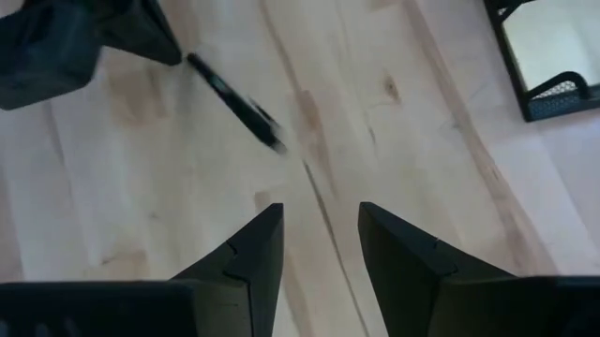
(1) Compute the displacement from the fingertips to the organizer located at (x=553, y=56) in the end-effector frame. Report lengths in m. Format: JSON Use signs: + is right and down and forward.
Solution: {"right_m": 0.189, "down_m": -0.054, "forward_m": 0.156}
